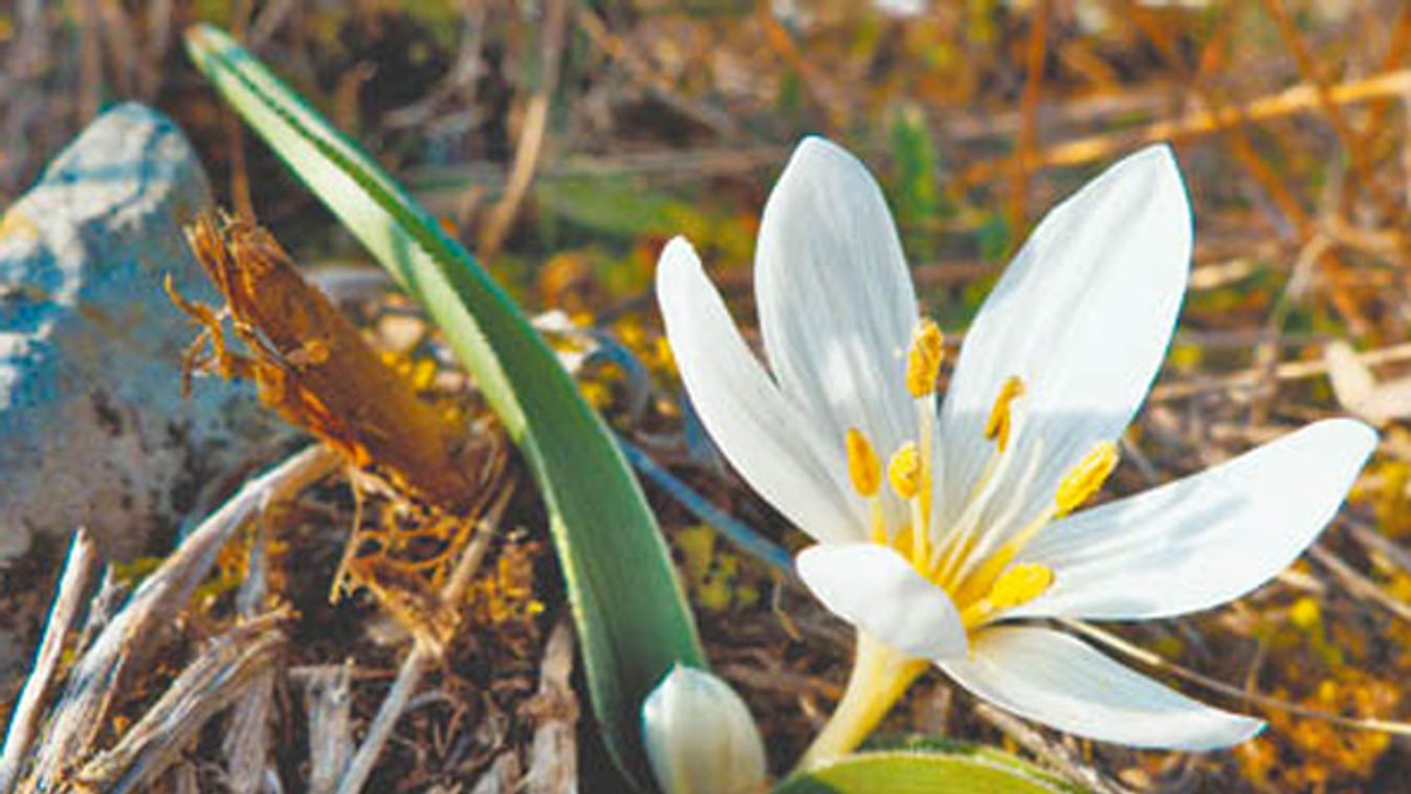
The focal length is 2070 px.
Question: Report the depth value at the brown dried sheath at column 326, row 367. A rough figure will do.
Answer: Around 0.14 meters.

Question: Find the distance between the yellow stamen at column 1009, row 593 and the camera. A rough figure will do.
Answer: Around 0.13 meters.

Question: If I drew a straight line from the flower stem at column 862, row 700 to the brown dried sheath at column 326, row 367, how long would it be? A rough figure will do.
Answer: Around 0.04 meters.

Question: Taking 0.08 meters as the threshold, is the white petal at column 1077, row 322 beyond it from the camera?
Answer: Yes.

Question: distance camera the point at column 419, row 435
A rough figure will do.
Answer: Around 0.15 meters.

